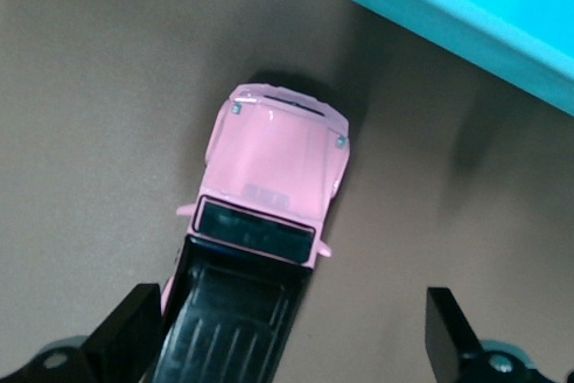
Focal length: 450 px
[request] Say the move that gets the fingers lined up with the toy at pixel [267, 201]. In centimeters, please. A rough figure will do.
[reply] left: 1 centimetre, then up: 4 centimetres
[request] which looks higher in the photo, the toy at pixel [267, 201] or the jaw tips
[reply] the toy at pixel [267, 201]
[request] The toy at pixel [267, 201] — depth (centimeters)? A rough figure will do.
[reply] about 16 centimetres
